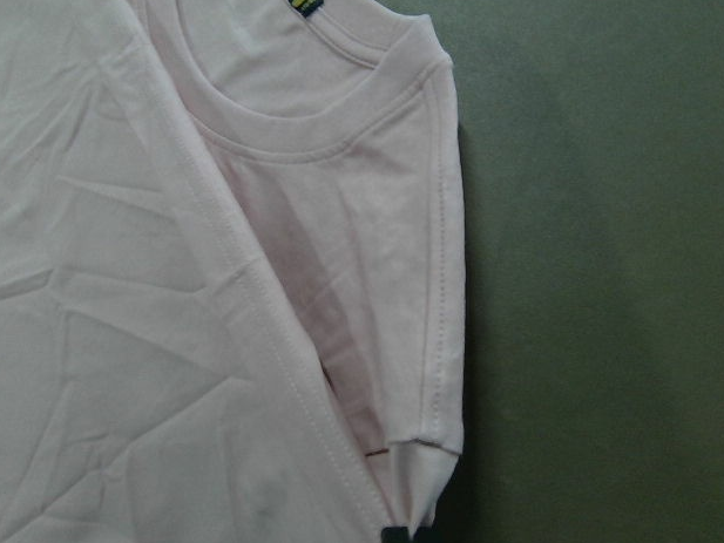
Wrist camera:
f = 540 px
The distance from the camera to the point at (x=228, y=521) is 220 mm.
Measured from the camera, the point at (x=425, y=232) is 208 mm away.
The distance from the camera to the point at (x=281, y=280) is 230 mm.
